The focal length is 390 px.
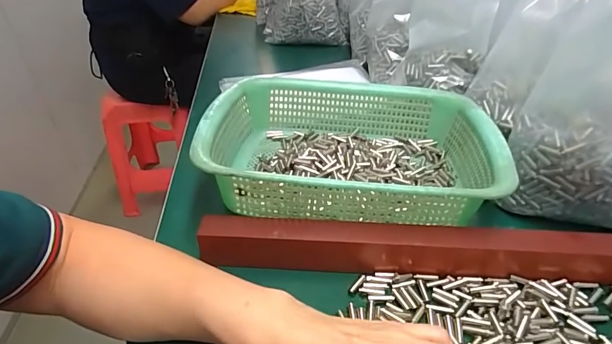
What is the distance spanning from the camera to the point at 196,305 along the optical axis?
255 mm

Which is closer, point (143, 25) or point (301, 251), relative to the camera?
point (301, 251)

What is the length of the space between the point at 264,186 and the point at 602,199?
30.4cm

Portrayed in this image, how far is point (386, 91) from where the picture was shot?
0.497 m

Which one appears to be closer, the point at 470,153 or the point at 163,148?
the point at 470,153

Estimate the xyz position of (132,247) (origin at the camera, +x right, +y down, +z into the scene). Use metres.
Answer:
(-0.135, 0.059, 0.307)

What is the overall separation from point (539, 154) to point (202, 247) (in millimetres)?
317

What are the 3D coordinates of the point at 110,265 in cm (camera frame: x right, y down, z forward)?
(-14.5, 6.9, 29.3)

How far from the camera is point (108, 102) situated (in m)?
1.345

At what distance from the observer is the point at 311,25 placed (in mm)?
823

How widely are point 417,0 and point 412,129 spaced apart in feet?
0.770

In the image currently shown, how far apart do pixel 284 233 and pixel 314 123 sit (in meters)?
0.223

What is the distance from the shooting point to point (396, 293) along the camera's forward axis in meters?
0.324

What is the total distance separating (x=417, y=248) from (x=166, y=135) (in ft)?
5.129

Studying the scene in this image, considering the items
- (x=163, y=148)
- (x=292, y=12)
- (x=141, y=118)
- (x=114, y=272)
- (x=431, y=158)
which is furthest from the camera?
(x=163, y=148)

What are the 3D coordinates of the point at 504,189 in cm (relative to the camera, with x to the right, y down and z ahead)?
(16.1, 1.4, 31.9)

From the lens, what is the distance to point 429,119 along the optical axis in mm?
501

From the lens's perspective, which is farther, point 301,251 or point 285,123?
point 285,123

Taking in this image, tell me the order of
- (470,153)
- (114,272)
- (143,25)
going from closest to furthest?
(114,272), (470,153), (143,25)

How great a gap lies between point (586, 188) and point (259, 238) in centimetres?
29.0

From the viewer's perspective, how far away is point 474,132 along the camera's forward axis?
427 millimetres

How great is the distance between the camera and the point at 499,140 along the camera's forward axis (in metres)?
0.385

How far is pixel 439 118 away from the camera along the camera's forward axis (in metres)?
0.492
